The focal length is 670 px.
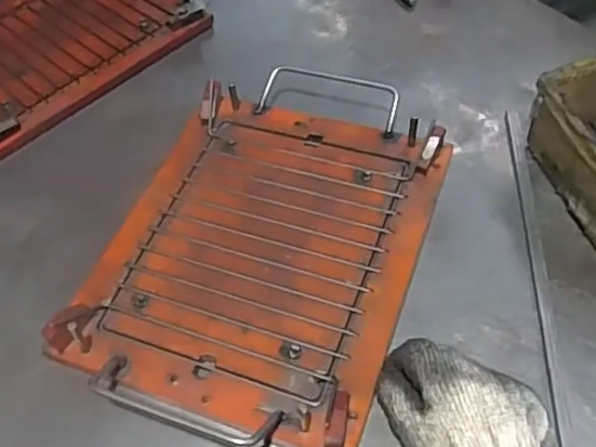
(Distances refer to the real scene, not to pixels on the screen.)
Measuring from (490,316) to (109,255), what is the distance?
1.013ft

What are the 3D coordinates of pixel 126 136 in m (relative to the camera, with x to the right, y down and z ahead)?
(-0.170, -0.086, 0.652)

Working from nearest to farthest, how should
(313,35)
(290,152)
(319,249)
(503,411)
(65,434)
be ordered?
(503,411)
(65,434)
(319,249)
(290,152)
(313,35)

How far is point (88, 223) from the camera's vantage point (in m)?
0.610

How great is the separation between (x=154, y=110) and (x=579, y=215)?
399 millimetres

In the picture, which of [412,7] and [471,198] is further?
[412,7]

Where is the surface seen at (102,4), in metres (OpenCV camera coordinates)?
(-0.237, -0.264, 0.798)

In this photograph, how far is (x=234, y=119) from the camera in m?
0.651

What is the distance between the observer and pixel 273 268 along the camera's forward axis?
0.535 meters

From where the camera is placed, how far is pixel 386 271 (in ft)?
1.749

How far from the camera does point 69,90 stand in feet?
2.277

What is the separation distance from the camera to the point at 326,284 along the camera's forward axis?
0.525 metres

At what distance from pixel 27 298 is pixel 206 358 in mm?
173

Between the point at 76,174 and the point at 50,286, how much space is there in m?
0.126

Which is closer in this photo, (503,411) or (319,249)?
(503,411)

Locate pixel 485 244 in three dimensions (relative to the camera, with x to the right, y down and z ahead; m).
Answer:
(0.154, 0.017, 0.563)

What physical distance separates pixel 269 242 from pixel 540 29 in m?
0.407

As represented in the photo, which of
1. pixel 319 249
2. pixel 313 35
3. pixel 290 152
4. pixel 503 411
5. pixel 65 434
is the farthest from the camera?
pixel 313 35

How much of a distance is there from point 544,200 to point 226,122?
298 millimetres

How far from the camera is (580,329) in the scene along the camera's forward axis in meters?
0.509

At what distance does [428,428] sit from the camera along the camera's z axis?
418 millimetres

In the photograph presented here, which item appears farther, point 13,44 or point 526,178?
point 13,44

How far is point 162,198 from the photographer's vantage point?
593mm
